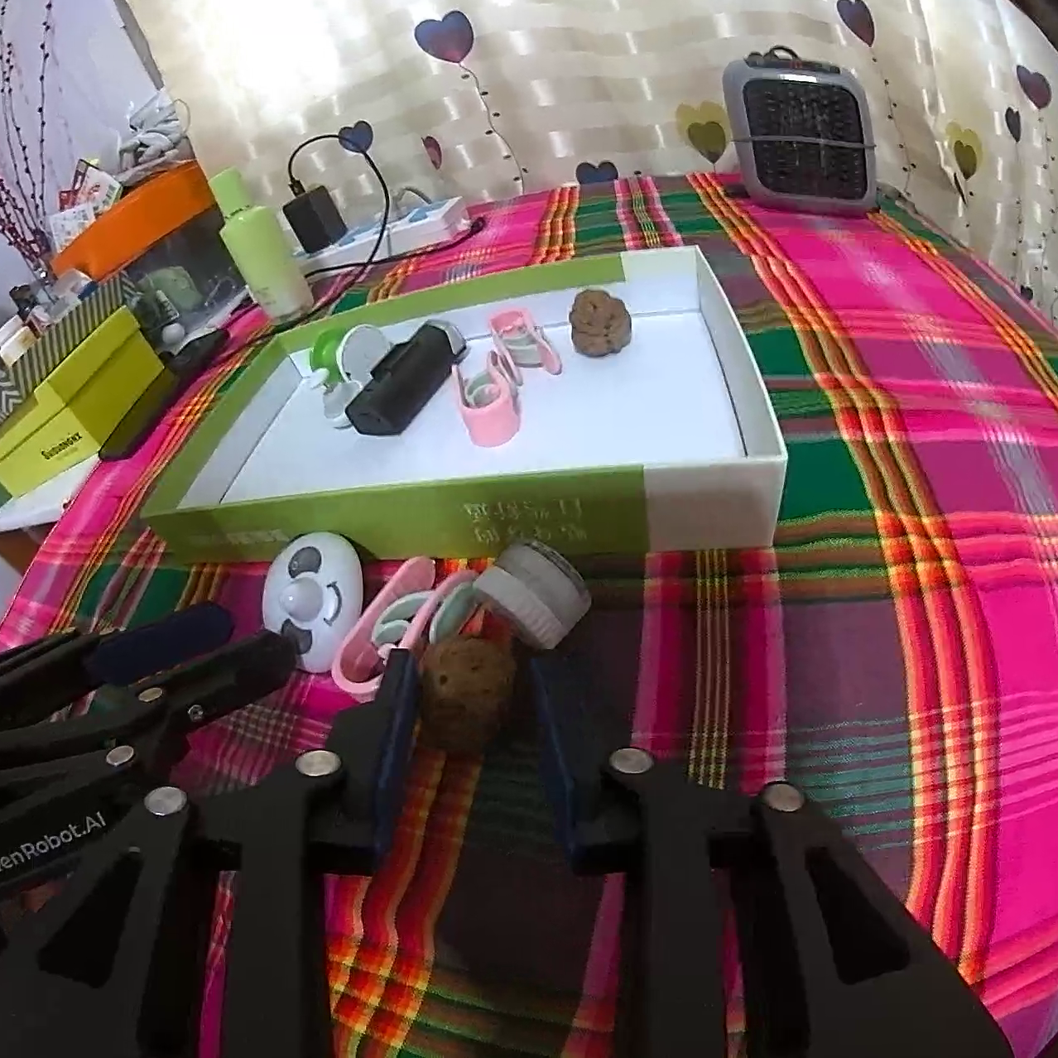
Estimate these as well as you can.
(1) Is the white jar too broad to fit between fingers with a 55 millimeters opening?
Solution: No
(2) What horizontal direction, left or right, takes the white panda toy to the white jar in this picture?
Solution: right
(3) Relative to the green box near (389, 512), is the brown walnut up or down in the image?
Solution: down
